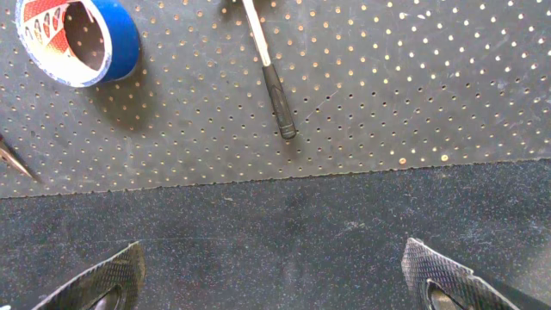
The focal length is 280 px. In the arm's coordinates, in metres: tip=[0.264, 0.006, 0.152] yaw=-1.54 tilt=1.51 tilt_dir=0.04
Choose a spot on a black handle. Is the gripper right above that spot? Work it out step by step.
Black handle: pixel (270, 73)
Going straight down, the gripper lands: below the image
Offset right in the image ~ -0.008 m
Offset up in the image ~ 0.244 m
Image right, in the arm's axes = (cos(yaw), sin(yaw)) = (cos(-1.54), sin(-1.54)) = (0.031, -1.000)
Image up, in the arm's axes = (-sin(yaw), cos(yaw)) = (1.000, 0.031)
Move = offset right * image right + offset up * image up = -0.008 * (0.031, -1.000) + 0.244 * (1.000, 0.031) = (0.244, 0.016) m
New position = tip + move = (0.264, 0.006) + (0.244, 0.016) = (0.508, 0.022) m
Length of the move = sqrt(0.244**2 + 0.016**2) = 0.245 m
Lined up (within 0.02 m)? 0.245 >= 0.02, so no
